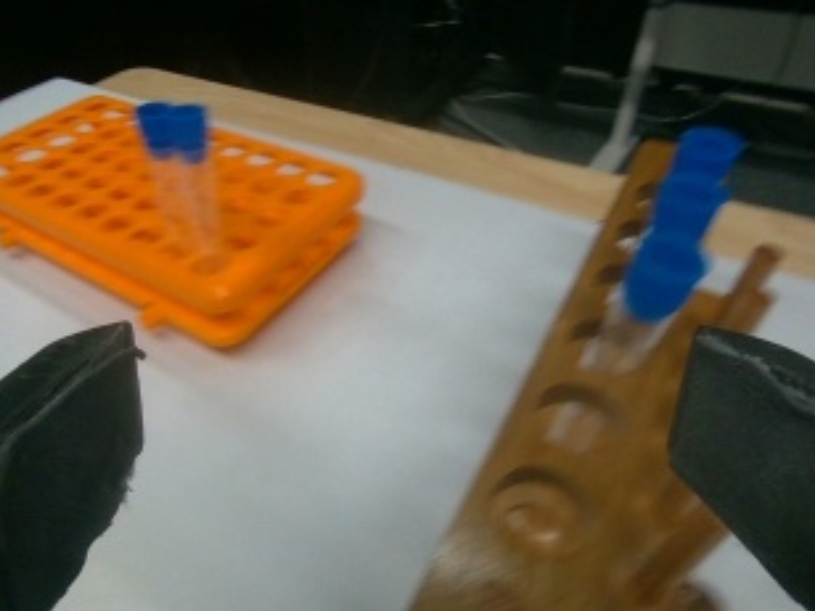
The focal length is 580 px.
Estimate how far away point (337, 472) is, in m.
0.240
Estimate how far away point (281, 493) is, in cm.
23.4
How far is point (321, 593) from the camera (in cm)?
20.5
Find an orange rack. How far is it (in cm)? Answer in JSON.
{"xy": [67, 204], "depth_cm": 32.5}
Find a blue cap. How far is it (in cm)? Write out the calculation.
Pixel: (668, 268)
Edge pixels: (636, 318), (684, 239)
Apparent size = sqrt((684 - 636)^2 + (318 - 239)^2) = 92 px
True size ≈ 2.2 cm
Distance from the camera = focal length * true size / apparent size = 580 * 2.2 / 92 = 13.9 cm
